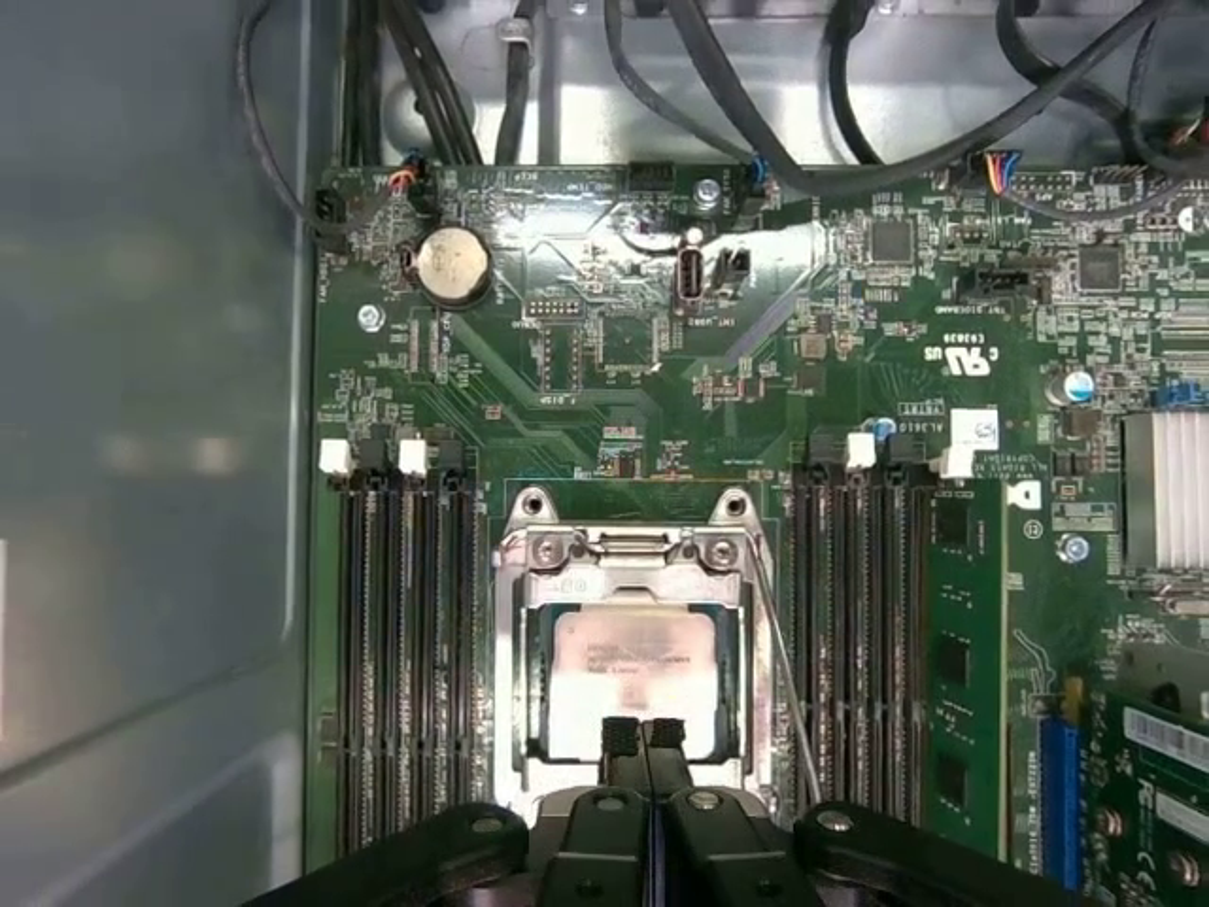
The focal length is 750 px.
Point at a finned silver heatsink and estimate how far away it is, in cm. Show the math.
Position in the image: (1164, 443)
Endpoints: (1166, 412), (1166, 567)
Apparent size = 567 − 412 = 155 px
True size ≈ 4.1 cm
Distance = focal length × true size ÷ apparent size = 750 × 4.1 ÷ 155 = 19.8 cm
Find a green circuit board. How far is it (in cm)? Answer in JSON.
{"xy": [930, 312], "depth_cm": 20.8}
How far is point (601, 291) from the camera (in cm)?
21.0
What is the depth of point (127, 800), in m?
0.135
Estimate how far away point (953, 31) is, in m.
0.225
